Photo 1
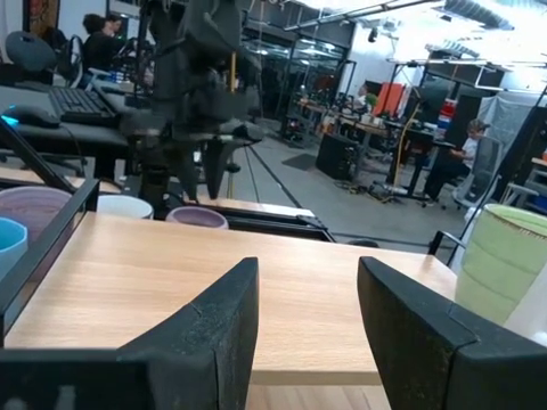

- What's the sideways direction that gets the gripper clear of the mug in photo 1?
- Left
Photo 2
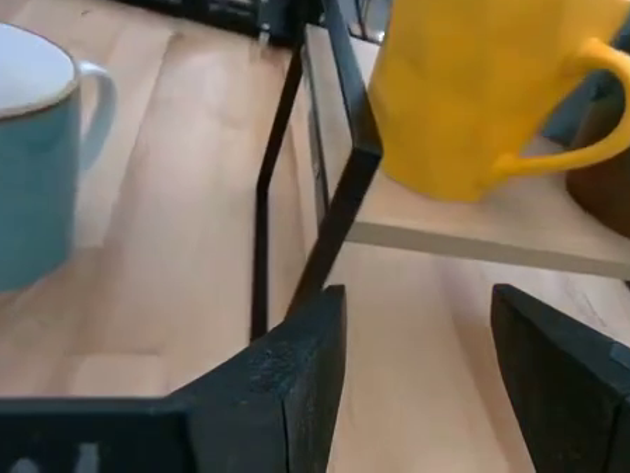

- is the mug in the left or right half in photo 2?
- Left
